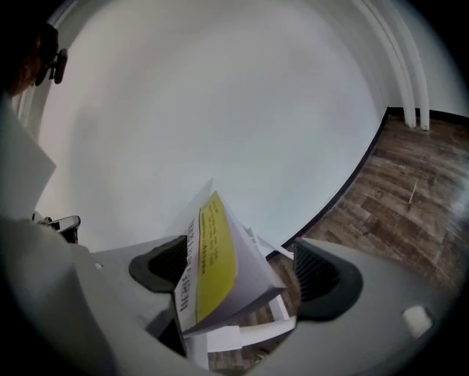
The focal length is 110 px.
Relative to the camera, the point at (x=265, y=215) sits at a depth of 599 mm.
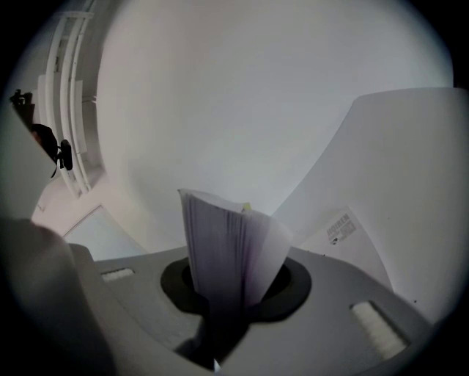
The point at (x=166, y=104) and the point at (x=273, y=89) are 424 mm apart.
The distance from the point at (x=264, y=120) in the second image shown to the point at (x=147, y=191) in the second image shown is 894 mm.
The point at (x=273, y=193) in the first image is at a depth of 547 mm.
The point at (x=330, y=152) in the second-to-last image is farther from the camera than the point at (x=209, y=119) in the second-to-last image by 110 mm.
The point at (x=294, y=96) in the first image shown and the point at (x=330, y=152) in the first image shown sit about 361 mm from each other.
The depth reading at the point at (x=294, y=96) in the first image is 378 mm.
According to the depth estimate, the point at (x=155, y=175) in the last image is 605 mm from the camera.
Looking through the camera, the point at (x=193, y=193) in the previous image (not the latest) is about 492 mm away.
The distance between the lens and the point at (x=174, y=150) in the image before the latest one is 413 mm.
